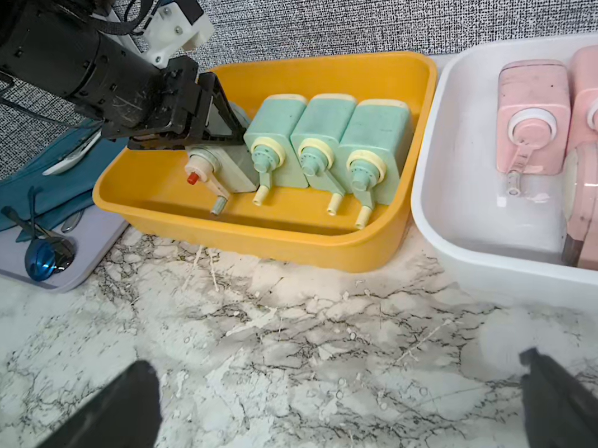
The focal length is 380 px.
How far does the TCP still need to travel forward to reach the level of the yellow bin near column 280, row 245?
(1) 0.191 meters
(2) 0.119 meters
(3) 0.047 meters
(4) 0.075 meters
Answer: (1) 0.191 meters
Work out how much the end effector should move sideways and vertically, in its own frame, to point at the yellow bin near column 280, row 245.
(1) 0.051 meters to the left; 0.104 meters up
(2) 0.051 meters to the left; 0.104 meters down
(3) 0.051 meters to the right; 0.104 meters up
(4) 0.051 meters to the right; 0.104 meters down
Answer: (2) 0.051 meters to the left; 0.104 meters down
